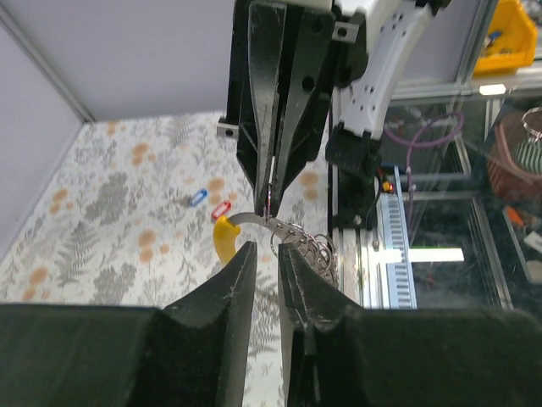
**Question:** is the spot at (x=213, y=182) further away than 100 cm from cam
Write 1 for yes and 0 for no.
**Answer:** 0

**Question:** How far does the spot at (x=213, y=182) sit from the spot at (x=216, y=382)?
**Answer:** approx. 68.4 cm

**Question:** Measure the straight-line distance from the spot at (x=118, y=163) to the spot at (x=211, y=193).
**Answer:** approx. 29.4 cm

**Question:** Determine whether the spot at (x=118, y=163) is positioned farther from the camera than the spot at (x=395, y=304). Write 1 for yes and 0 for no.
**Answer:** 1

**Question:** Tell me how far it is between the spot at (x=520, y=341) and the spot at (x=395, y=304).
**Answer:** approx. 52.8 cm

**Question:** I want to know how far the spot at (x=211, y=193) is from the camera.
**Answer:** approx. 71.2 cm

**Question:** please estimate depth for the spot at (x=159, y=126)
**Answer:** approx. 87.9 cm

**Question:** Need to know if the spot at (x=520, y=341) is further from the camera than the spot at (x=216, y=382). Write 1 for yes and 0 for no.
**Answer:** 0

